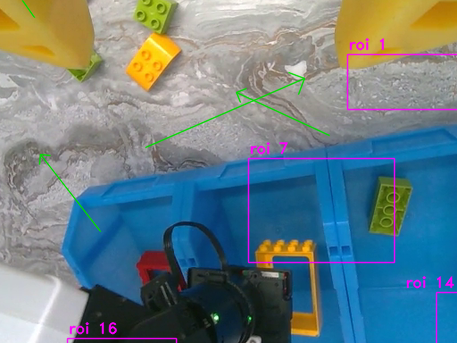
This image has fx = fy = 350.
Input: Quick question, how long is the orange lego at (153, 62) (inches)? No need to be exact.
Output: 2 in
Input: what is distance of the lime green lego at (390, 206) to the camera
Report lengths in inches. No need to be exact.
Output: 15 in
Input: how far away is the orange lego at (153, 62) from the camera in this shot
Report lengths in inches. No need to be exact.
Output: 14 in
